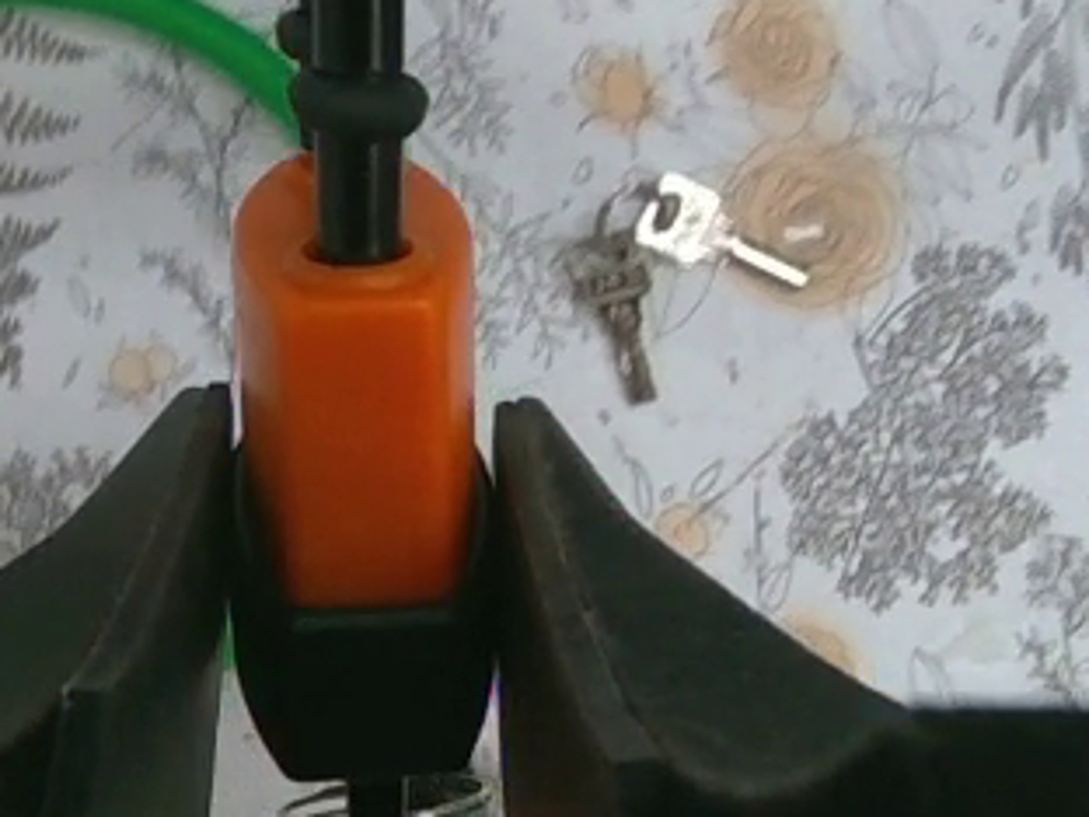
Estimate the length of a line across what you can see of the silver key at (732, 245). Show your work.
Physical span ≈ 4.1 cm
Edge pixels: (646, 202), (805, 282)
Apparent span = √((805 - 646)² + (282 - 202)²) = 178 px
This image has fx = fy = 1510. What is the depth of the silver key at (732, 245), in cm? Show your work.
Distance from the camera = focal length · physical span / apparent span = 1510 · 4.1 / 178 = 34.8 cm
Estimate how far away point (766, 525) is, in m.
0.35
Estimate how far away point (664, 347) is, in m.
0.35
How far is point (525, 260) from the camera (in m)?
0.35
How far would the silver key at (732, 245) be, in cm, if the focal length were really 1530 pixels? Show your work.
Distance from the camera = focal length · physical span / apparent span = 1530 · 4.1 / 178 = 35.2 cm
